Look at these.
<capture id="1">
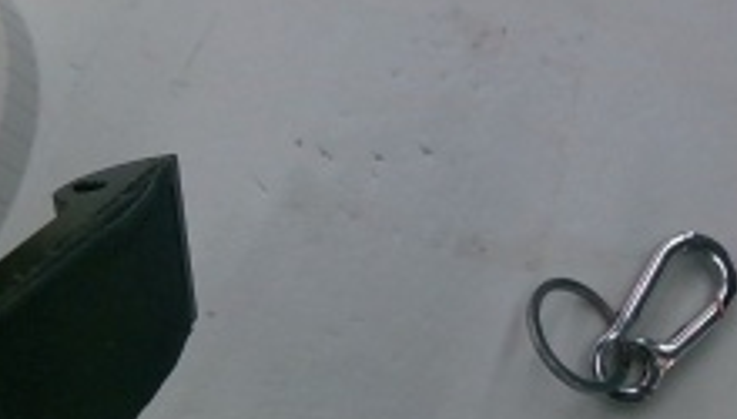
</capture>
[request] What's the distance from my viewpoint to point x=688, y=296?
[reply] Maybe 184 millimeters.
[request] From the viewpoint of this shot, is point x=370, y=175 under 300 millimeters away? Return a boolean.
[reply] true
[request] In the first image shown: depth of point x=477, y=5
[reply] It's about 232 millimeters away.
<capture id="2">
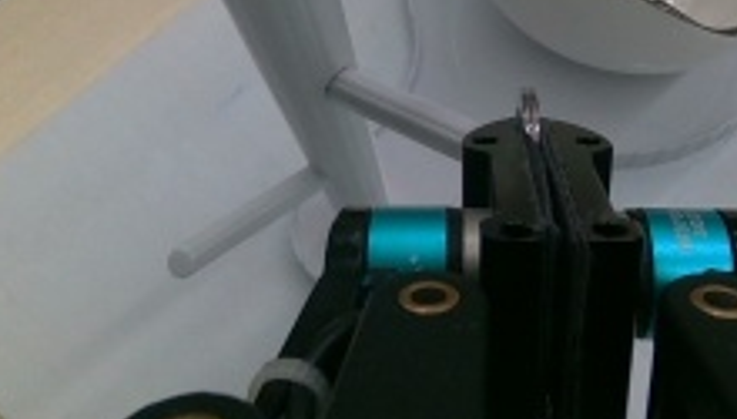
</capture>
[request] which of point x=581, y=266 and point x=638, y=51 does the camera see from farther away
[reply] Farther: point x=638, y=51
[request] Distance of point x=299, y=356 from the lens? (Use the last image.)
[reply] Point x=299, y=356 sits about 75 millimeters away.
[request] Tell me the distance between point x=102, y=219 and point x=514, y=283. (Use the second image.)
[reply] It comes to 235 millimeters.
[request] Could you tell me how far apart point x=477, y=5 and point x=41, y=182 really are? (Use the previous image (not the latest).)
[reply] Looks like 147 millimeters.
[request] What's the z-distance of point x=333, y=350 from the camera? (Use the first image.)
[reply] That's 197 millimeters.
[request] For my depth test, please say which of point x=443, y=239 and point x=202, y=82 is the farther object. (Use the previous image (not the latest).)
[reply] Probably point x=202, y=82.
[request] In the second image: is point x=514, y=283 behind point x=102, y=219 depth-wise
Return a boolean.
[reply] false
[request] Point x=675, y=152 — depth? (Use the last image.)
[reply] 269 millimeters, roughly.
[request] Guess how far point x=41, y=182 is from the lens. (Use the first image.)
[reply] Point x=41, y=182 sits about 236 millimeters away.
